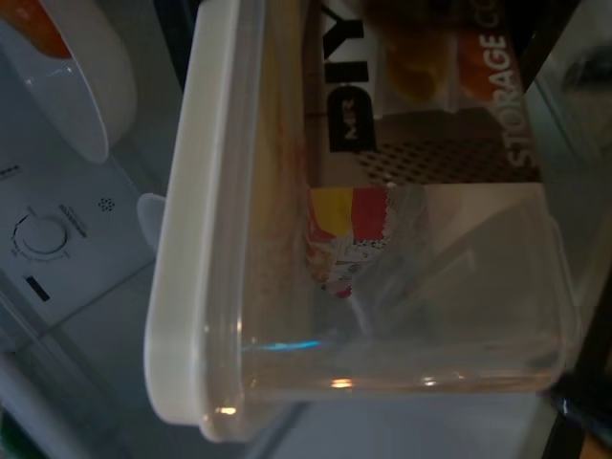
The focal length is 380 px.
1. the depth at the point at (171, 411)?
approx. 5.0 cm
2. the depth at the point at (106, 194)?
approx. 42.6 cm
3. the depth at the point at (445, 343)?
approx. 6.6 cm
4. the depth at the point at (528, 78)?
approx. 7.5 cm
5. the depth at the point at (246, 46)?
approx. 6.6 cm
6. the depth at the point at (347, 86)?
approx. 6.9 cm
